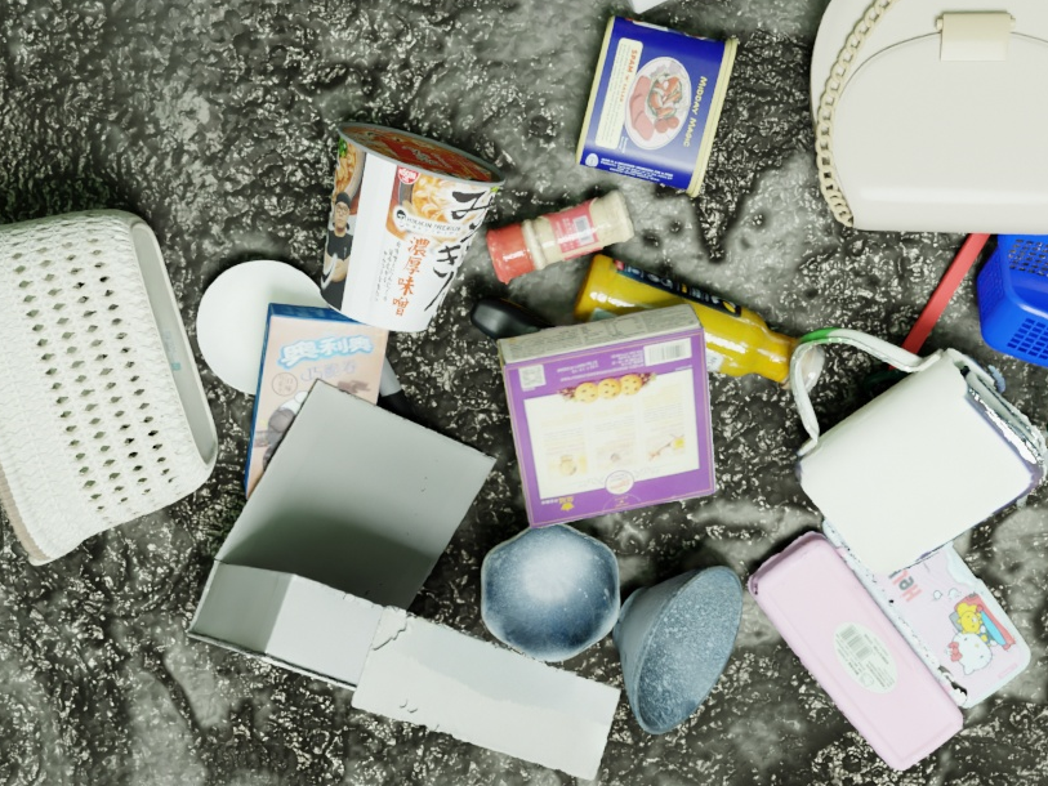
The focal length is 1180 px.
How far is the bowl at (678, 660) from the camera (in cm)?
91.0
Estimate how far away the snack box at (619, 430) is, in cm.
85.9
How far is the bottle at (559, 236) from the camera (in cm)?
88.5
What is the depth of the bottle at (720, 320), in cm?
88.7
